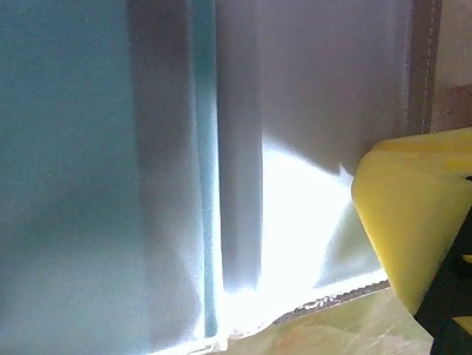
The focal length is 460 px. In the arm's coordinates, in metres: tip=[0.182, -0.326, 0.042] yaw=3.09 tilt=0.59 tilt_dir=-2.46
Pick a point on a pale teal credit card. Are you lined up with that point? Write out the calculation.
Pale teal credit card: pixel (54, 155)
Going straight down, the gripper lands at: (180, 282)
Error right in the image ≈ -0.029 m
Error up in the image ≈ 0.032 m
Image right, in the arm's axes = (cos(yaw), sin(yaw)) = (cos(3.09), sin(3.09)) = (-0.999, 0.052)
Image up, in the arm's axes = (-sin(yaw), cos(yaw)) = (-0.052, -0.999)
Move = error right * image right + error up * image up = -0.029 * (-0.999, 0.052) + 0.032 * (-0.052, -0.999) = (0.027, -0.033) m
Target = tip + move = (0.182, -0.326) + (0.027, -0.033) = (0.209, -0.359) m
Distance to move = sqrt(0.027^2 + (-0.033)^2) = 0.043 m
Lined up (within 0.02 m)? 0.043 >= 0.02, so no
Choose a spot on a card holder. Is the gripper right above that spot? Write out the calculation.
Card holder: pixel (324, 61)
Going straight down, the gripper lands at: (180, 282)
Error right in the image ≈ 0.040 m
Error up in the image ≈ 0.053 m
Image right, in the arm's axes = (cos(yaw), sin(yaw)) = (cos(3.09), sin(3.09)) = (-0.999, 0.052)
Image up, in the arm's axes = (-sin(yaw), cos(yaw)) = (-0.052, -0.999)
Move = error right * image right + error up * image up = 0.040 * (-0.999, 0.052) + 0.053 * (-0.052, -0.999) = (-0.043, -0.051) m
Target = tip + move = (0.182, -0.326) + (-0.043, -0.051) = (0.139, -0.377) m
Distance to move = sqrt((-0.043)^2 + (-0.051)^2) = 0.067 m
Lined up (within 0.02 m)? 0.067 >= 0.02, so no
